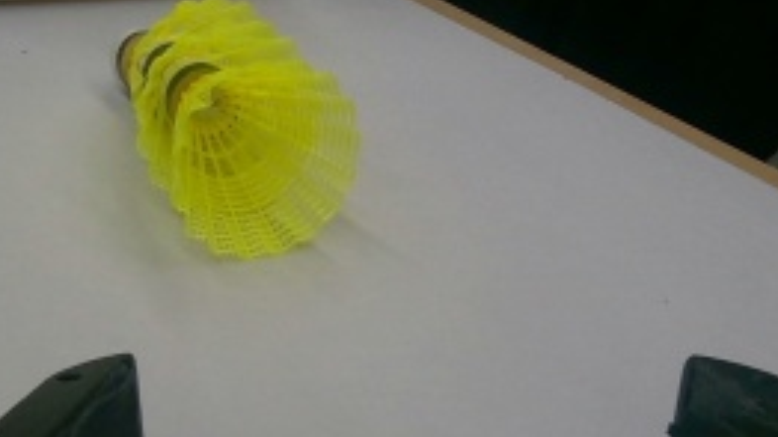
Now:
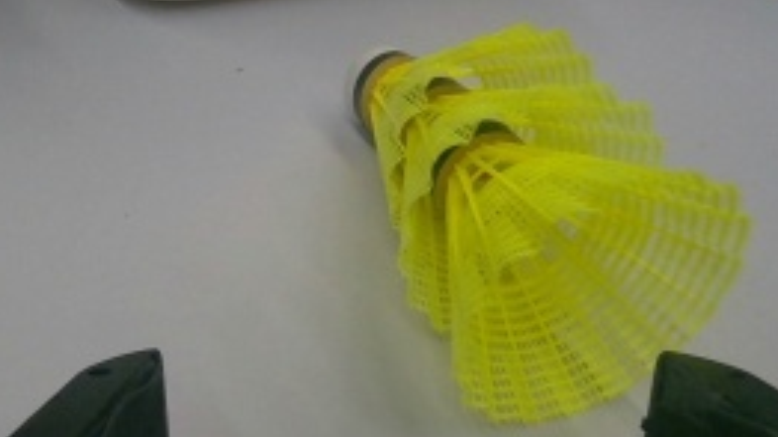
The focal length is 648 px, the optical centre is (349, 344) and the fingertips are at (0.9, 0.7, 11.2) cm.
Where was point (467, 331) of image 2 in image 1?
[197, 203]
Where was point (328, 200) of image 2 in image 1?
[98, 137]
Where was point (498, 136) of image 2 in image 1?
[206, 70]
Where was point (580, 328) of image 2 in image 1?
[280, 201]
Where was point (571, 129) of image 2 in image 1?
[255, 62]
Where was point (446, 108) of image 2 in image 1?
[170, 48]
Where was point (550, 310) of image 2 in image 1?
[259, 192]
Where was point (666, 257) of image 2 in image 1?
[324, 143]
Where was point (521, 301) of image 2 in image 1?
[238, 187]
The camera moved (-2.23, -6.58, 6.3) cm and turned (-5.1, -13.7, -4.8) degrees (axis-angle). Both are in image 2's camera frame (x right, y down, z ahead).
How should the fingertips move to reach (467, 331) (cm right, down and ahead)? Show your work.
Match in image 1: (197, 203)
Lens distortion: small
With the camera's turn undone = (197, 203) rotated by (5.1, 13.7, 4.8) degrees = (368, 140)
Disparity in y = 140 - 331 = -191 px
Pixels from centre = 140 - 344 = -204 px
Depth = (focal length * move down - pixels from centre * move ahead) / disparity = (648 * (-6.58) - (-204) * 6.3) / (-191) = (-4263.84 - (-1285.2)) / (-191) = -2978.64 / (-191) = 15.6 cm
Right of the camera = (x - centre x) * depth / focal length = (467 - 349) * 15.6 / 648 = 2.8 cm
Down from the camera = (y - centre y) * depth / focal length = (331 - 344) * 15.6 / 648 = -0.3 cm
Offset = (right, down, depth) - fingertips = (2.8, -0.3, 15.6) - (0.9, 0.7, 11.2) = (1.9, -1.0, 4.4) cm
Between the fingers? no
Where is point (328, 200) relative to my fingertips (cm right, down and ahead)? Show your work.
Match in image 1: (98, 137)
Lens distortion: small
With the camera's turn undone = (98, 137) rotated by (5.1, 13.7, 4.8) degrees = (278, 72)
Disparity in y = 72 - 200 = -128 px
Pixels from centre = 72 - 344 = -272 px
Depth = (focal length * move down - pixels from centre * move ahead) / disparity = (648 * (-6.58) - (-272) * 6.3) / (-128) = (-4263.84 - (-1713.6)) / (-128) = -2550.24 / (-128) = 19.9 cm
Right of the camera = (x - centre x) * depth / focal length = (328 - 349) * 19.9 / 648 = -0.6 cm
Down from the camera = (y - centre y) * depth / focal length = (200 - 344) * 19.9 / 648 = -4.4 cm
Offset = (right, down, depth) - fingertips = (-0.6, -4.4, 19.9) - (0.9, 0.7, 11.2) = (-1.5, -5.1, 8.7) cm
Between the fingers? no
